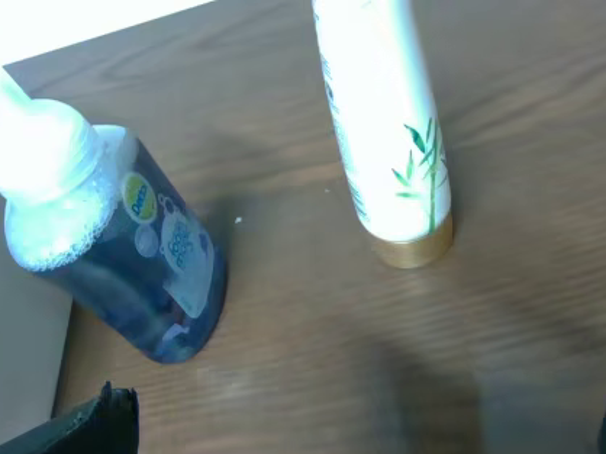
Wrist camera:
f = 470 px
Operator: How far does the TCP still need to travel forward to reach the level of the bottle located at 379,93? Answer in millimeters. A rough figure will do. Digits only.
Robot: 110
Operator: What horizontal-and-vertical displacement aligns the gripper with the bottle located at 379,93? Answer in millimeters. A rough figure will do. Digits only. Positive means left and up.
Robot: [-4, 55]
